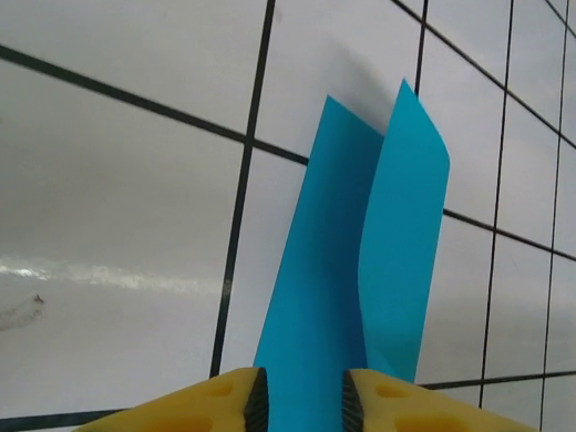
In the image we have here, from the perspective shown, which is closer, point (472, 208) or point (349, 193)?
point (349, 193)

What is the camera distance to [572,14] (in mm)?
388

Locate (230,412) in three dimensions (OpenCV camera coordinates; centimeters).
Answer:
(-0.9, 3.2, 7.0)

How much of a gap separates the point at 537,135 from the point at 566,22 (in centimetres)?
12.5

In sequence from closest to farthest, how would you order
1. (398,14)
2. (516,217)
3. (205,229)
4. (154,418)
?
(154,418) < (205,229) < (398,14) < (516,217)

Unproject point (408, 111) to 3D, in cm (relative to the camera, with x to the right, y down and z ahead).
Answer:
(5.6, -4.9, 20.4)

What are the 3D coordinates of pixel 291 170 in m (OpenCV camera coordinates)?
(0.002, -0.019, 0.184)

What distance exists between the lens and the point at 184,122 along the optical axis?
0.15 metres

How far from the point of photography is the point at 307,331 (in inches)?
7.33

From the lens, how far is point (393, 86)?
227 millimetres

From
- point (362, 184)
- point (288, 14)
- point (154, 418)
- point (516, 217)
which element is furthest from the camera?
point (516, 217)

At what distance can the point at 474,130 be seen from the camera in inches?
10.93

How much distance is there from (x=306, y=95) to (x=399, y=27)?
81 millimetres

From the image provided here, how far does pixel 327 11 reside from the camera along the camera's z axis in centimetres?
19.9

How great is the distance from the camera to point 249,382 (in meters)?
0.08

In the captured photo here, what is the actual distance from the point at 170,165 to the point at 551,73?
1.128 ft

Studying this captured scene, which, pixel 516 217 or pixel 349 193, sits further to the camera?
pixel 516 217

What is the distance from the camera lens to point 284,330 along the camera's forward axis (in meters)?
0.18

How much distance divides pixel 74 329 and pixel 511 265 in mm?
282

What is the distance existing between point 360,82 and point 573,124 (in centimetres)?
28.3

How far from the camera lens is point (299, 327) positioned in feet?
0.60

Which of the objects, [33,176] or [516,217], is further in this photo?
[516,217]

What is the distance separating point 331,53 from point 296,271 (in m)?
0.10
